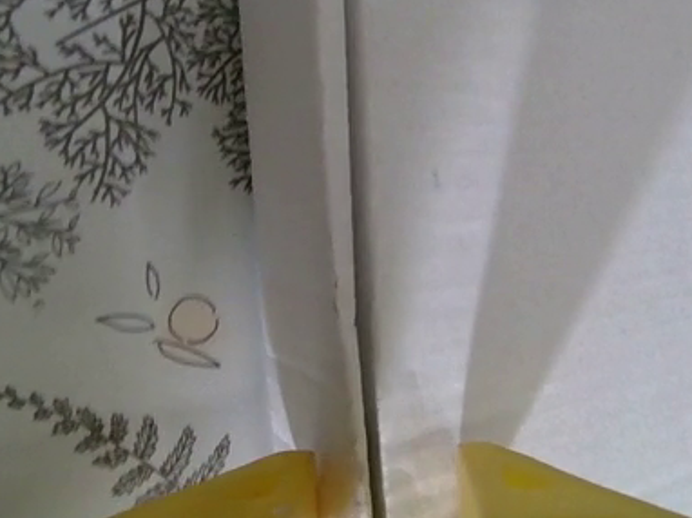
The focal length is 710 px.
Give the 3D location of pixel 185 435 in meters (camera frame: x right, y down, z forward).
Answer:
(-0.024, 0.026, 0.107)

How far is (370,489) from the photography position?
9.1 centimetres

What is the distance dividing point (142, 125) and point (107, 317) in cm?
2.8

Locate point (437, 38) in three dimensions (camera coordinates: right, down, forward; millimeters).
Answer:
(12, -28, 89)

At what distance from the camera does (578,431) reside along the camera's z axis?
0.345 ft

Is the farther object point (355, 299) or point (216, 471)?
point (216, 471)

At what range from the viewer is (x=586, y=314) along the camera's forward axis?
0.10m

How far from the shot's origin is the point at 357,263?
0.289 ft

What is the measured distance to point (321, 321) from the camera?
92 mm

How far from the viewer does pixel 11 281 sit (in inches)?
3.72

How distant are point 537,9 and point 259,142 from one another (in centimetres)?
4.3

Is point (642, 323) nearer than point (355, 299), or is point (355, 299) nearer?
point (355, 299)

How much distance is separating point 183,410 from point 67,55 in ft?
0.17

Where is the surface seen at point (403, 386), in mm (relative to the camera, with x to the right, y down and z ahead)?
(7, 16, 90)

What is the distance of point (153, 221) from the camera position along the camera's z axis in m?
0.10

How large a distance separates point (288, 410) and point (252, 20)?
0.186 feet

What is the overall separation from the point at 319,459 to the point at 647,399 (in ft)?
0.18

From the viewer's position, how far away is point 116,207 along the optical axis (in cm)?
10.0

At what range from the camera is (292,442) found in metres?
0.11

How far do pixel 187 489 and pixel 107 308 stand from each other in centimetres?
3.1
